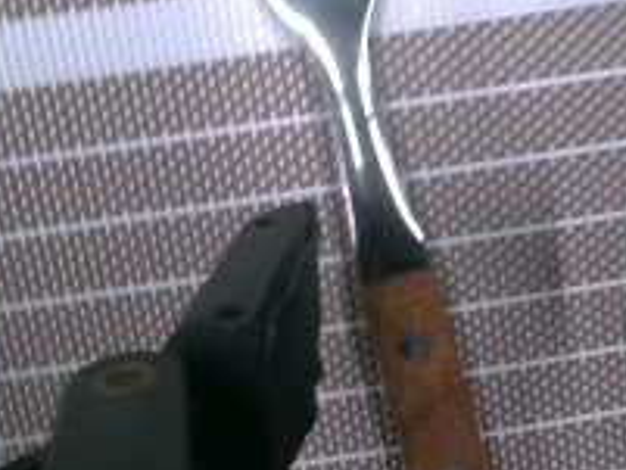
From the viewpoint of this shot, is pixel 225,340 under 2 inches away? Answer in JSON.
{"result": false}
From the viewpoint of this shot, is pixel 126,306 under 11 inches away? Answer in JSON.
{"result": true}
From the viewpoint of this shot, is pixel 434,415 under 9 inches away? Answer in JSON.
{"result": true}
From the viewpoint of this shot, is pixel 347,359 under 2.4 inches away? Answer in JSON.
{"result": false}
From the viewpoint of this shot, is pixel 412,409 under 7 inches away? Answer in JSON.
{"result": true}
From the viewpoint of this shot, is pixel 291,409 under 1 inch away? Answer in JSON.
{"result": false}
